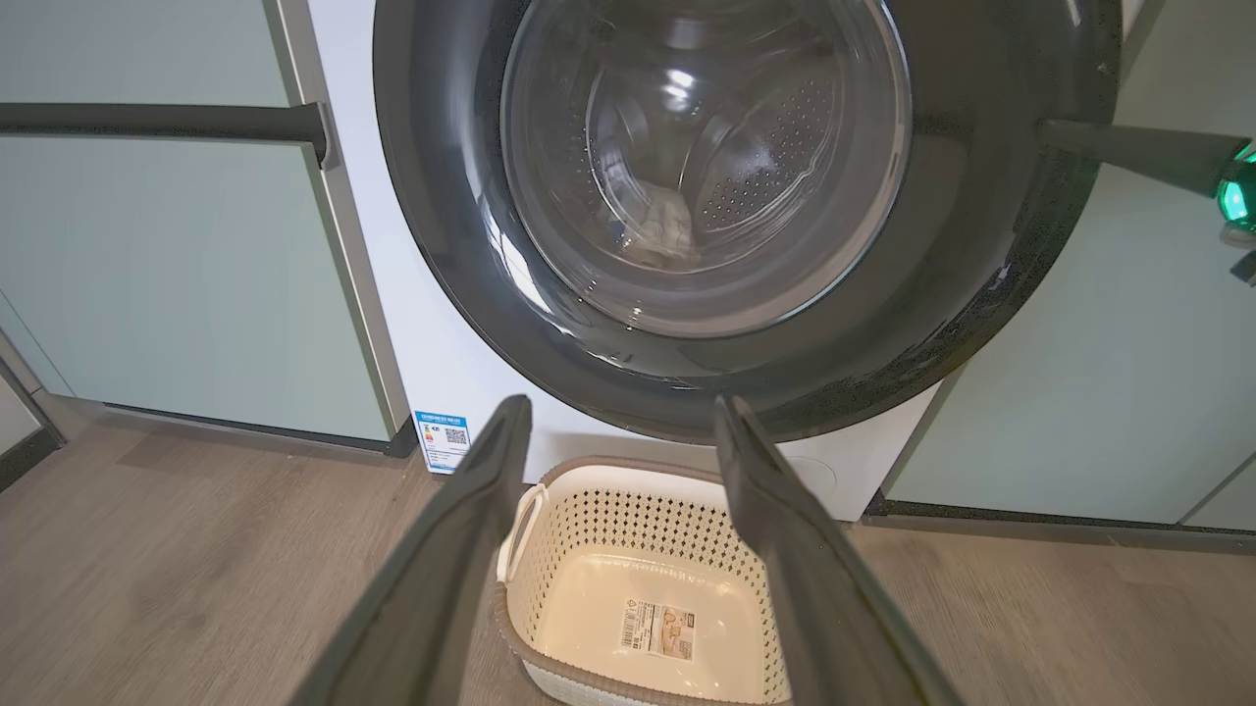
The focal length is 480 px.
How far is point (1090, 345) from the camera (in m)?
0.452
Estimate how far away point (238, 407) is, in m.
0.652
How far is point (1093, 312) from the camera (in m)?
0.431
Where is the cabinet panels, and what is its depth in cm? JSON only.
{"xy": [168, 294], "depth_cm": 54.4}
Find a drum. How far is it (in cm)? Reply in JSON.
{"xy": [765, 168], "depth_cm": 40.6}
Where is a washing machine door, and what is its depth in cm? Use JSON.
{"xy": [442, 246], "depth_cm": 43.6}
